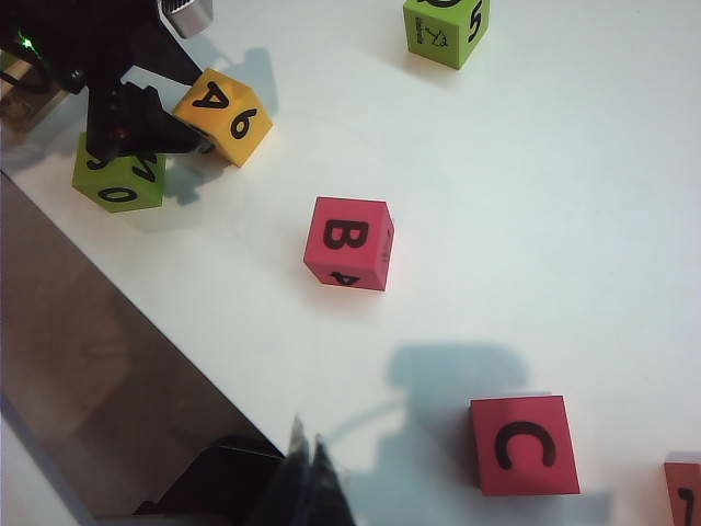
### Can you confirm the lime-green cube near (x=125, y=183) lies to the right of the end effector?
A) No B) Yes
A

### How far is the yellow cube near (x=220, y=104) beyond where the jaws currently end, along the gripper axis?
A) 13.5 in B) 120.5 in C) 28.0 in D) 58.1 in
A

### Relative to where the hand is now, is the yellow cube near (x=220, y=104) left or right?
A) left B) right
A

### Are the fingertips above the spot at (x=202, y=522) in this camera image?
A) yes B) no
A

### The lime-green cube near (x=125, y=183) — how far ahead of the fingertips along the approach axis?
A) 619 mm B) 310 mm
B

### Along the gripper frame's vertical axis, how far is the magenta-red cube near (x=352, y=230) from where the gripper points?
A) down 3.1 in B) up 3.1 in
A

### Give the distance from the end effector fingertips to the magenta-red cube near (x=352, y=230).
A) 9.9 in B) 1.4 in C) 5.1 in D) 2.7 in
A

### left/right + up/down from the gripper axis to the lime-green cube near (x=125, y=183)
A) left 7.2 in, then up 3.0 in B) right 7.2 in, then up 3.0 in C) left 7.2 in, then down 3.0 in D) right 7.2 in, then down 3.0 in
C

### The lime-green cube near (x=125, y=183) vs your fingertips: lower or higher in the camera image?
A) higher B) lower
A

